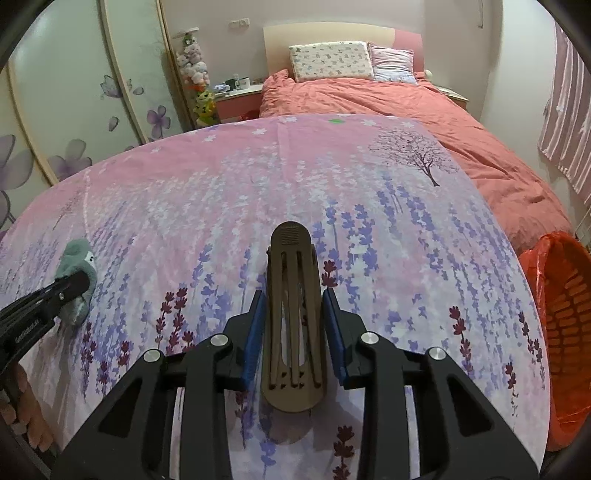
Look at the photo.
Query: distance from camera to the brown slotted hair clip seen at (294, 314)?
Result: Roughly 10.8 centimetres.
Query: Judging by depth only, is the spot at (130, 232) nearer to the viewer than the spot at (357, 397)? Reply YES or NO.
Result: NO.
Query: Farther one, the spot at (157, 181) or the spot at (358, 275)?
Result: The spot at (157, 181).
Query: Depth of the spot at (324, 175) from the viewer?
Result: Roughly 21.0 centimetres.
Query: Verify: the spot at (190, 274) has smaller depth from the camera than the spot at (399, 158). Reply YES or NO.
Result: YES.
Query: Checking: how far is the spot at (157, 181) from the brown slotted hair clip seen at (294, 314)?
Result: Roughly 24.7 centimetres.
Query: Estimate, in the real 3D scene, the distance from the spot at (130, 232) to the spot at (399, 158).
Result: Roughly 29.8 centimetres.
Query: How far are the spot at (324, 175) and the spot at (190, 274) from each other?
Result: Roughly 14.7 centimetres.
